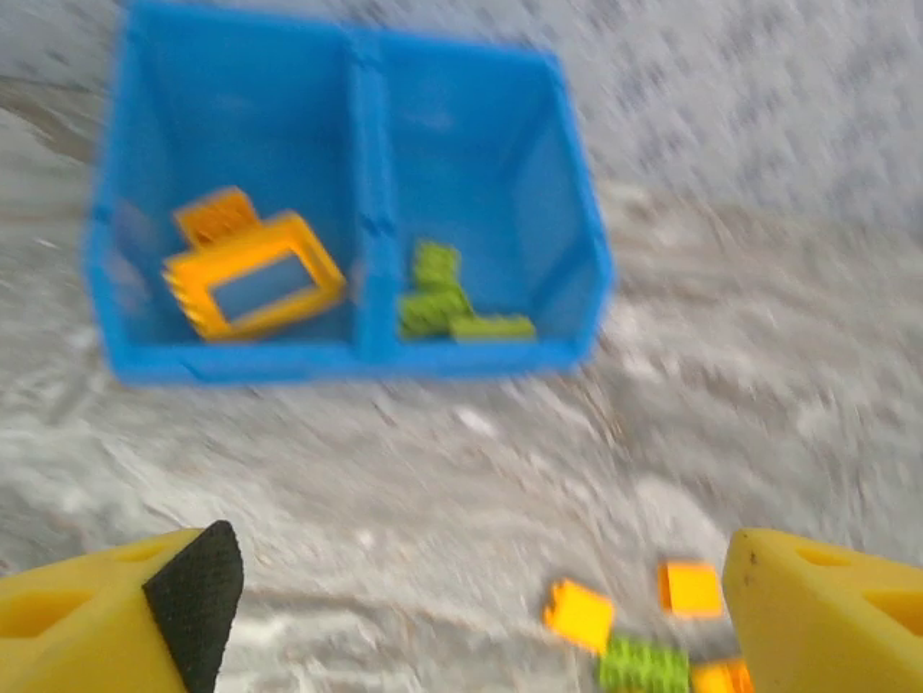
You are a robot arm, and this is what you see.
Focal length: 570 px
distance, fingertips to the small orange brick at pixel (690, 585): 14.5 inches
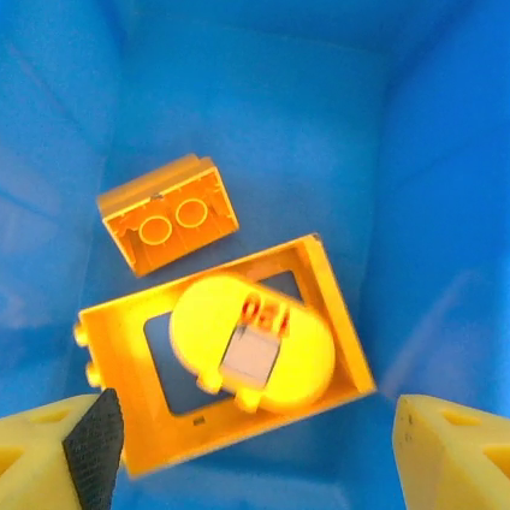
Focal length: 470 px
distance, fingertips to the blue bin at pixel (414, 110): 5.6 inches
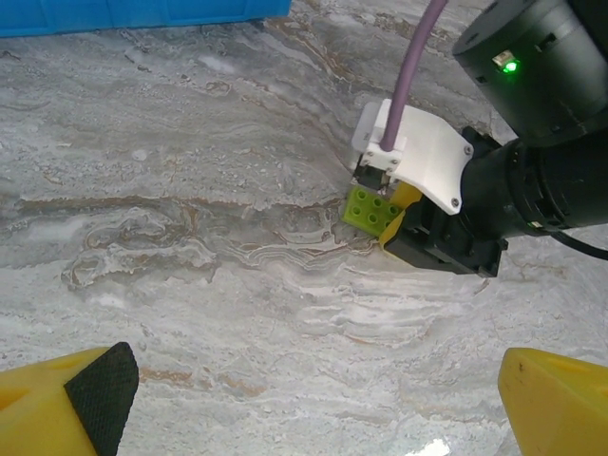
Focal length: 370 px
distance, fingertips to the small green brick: 9.6 inches
